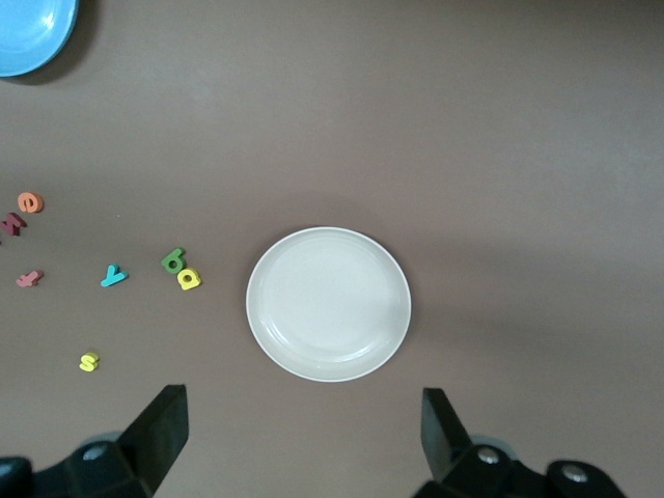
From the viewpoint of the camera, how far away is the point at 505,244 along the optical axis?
47.6 cm

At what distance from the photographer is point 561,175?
454mm

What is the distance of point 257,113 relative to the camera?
1.517ft

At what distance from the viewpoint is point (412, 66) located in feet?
1.44

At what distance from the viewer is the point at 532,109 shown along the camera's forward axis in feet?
1.45

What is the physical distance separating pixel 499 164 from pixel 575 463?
40.9 cm

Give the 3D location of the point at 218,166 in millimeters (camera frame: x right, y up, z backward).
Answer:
(-139, 101, -479)

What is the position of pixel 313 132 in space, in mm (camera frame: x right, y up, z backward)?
(-24, 136, -463)

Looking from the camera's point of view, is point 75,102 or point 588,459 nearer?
point 75,102

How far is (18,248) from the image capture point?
522 millimetres

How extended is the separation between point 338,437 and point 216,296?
0.840ft

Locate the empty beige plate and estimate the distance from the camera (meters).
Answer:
(329, 305), 0.504 meters

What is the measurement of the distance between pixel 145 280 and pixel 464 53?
470 mm

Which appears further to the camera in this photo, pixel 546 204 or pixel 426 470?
pixel 426 470

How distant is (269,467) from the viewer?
57.1cm

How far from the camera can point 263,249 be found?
19.63 inches

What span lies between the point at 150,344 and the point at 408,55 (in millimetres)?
486

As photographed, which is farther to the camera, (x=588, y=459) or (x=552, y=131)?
(x=588, y=459)
